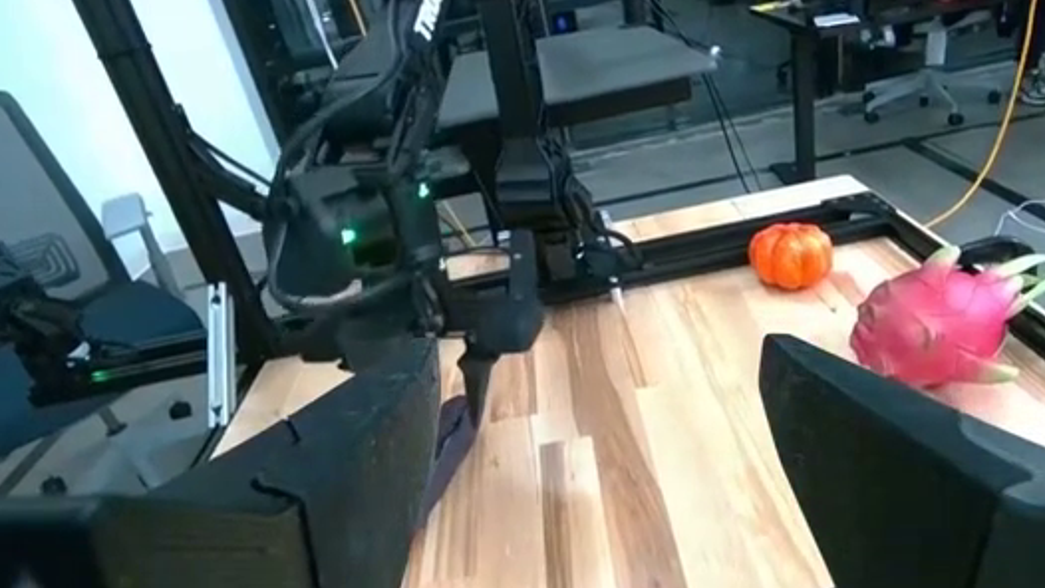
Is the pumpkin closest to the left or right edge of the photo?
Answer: Right
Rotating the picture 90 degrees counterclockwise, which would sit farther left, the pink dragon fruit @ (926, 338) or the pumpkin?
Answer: The pumpkin
